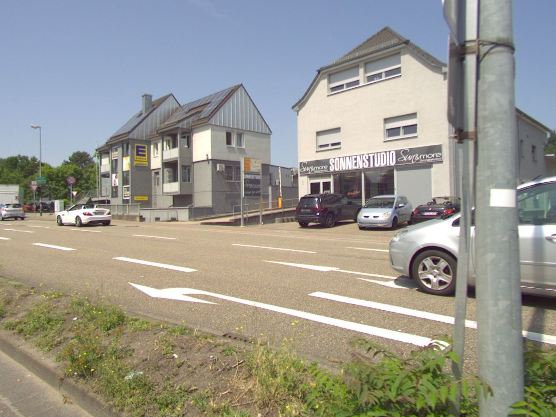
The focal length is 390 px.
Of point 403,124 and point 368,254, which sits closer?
point 368,254

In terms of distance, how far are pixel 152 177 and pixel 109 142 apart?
6436 millimetres

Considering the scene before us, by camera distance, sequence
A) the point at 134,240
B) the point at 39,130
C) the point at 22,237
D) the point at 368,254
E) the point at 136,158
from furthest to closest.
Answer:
the point at 39,130 > the point at 136,158 > the point at 22,237 > the point at 134,240 > the point at 368,254

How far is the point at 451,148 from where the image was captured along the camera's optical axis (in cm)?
2056

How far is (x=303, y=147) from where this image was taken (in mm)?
26587

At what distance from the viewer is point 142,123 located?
131 feet

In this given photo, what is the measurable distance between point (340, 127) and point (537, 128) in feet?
70.6

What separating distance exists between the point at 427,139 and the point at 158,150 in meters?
27.6

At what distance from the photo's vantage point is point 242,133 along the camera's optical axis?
36.6m

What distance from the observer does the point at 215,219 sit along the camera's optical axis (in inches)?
1261

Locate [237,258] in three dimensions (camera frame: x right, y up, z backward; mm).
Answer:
(-954, -1129, -8994)

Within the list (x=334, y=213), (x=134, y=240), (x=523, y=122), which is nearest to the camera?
(x=134, y=240)

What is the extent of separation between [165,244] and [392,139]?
49.2ft

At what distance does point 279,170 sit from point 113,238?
1308 inches

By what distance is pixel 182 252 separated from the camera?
10.5m

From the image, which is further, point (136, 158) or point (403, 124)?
point (136, 158)

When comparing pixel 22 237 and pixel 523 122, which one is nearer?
pixel 22 237

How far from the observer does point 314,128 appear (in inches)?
1023

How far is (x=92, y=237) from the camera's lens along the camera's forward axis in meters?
15.2

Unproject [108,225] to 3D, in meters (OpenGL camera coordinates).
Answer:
(-9.77, -0.96, -21.75)

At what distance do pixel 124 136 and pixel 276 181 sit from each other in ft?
57.4

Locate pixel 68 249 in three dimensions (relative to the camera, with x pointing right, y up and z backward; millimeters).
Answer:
(-6309, -1206, -11313)

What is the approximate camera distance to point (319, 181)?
25.9 metres
